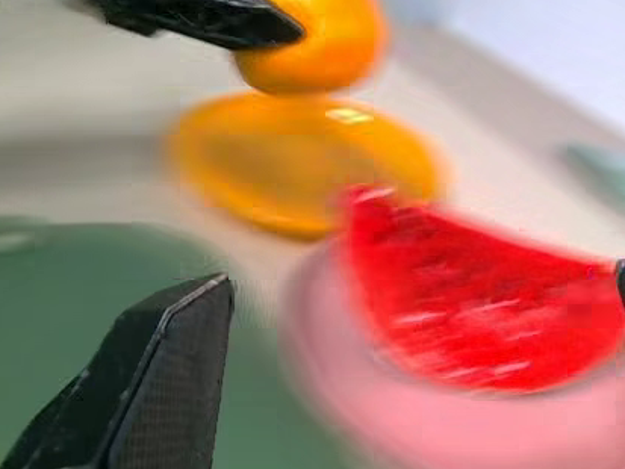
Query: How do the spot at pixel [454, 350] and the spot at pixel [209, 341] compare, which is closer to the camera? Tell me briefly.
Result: the spot at pixel [209, 341]
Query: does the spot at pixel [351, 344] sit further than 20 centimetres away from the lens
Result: Yes
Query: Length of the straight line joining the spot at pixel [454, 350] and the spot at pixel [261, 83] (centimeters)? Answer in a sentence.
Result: I'd say 16.0 centimetres.
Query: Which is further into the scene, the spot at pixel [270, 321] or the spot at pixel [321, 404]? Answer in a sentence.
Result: The spot at pixel [270, 321] is farther.
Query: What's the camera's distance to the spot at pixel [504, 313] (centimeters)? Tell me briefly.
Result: Depth: 28.4 centimetres.
